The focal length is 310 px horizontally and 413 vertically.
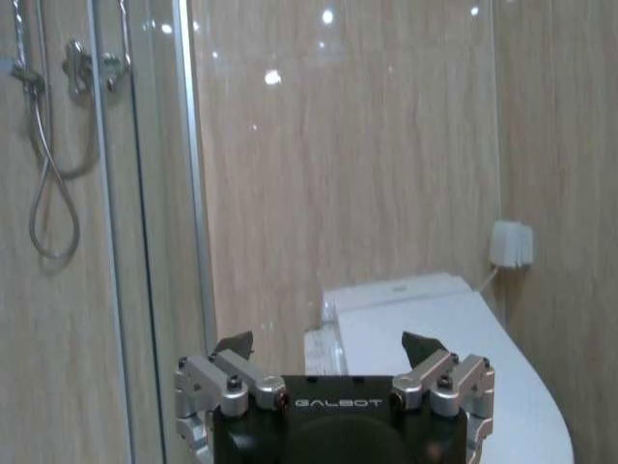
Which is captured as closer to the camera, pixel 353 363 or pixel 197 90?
pixel 353 363

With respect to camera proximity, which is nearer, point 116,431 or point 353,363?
point 353,363

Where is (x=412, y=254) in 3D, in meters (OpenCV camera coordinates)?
(0.375, 0.053, 1.169)

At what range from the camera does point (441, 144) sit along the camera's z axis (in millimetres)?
1166

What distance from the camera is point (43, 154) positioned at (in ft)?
3.435

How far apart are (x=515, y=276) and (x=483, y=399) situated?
1.153m

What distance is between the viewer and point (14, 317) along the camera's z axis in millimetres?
1056

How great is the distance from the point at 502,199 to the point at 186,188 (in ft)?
3.758

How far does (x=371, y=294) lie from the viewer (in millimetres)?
903

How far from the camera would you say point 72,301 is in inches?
42.12

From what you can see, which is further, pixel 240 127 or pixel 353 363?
pixel 240 127

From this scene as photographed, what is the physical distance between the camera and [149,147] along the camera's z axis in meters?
1.082

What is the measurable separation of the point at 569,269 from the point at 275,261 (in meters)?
0.901

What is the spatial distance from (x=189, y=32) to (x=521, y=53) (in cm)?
110.8

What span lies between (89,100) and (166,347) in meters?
0.677

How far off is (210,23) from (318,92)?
16.15 inches

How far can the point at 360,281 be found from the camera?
3.789ft

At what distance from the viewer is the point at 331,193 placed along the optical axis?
113.9 cm

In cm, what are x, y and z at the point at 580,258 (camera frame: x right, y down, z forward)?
(74.3, 4.9, 86.4)

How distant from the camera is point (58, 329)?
3.507 feet

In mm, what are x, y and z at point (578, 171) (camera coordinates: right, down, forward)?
(729, -130, 855)
